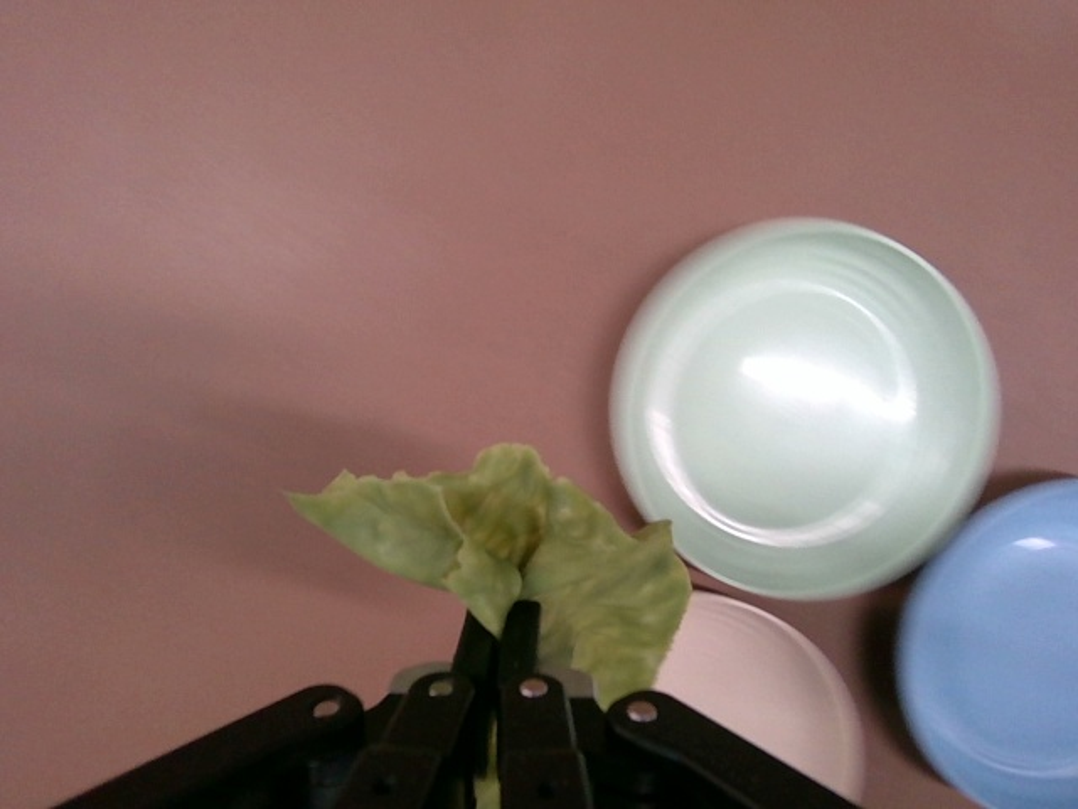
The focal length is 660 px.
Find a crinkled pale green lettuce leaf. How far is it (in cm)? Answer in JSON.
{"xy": [502, 531], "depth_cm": 15.5}
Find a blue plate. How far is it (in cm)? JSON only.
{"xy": [989, 622], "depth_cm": 36.9}
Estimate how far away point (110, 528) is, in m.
0.368
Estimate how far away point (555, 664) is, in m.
0.154
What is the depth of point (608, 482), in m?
0.369
